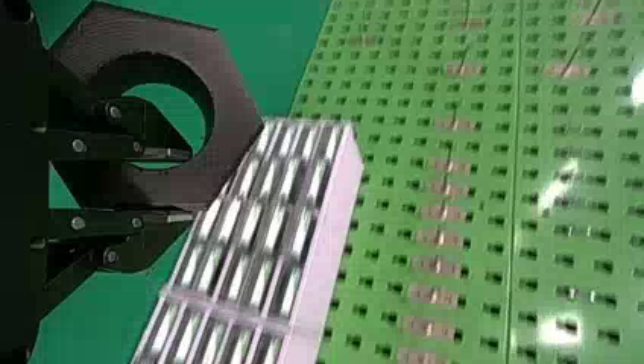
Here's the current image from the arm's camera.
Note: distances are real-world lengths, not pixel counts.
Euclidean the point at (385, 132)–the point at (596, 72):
42.9 cm
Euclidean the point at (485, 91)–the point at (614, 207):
31.0 cm
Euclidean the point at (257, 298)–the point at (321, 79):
57.0 cm
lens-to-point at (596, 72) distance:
64.4 cm
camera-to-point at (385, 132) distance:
70.3 cm
